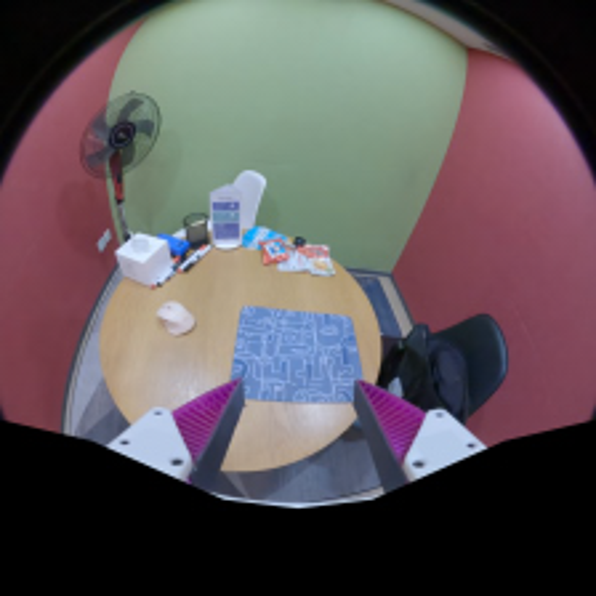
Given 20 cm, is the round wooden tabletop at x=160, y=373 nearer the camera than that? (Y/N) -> N
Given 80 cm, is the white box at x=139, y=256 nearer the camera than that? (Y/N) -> Y
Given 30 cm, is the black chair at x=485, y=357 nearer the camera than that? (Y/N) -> N
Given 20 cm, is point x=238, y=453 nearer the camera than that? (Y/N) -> N
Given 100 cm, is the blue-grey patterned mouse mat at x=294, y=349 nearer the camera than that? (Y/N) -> Y
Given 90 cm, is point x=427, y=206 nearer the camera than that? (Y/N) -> N
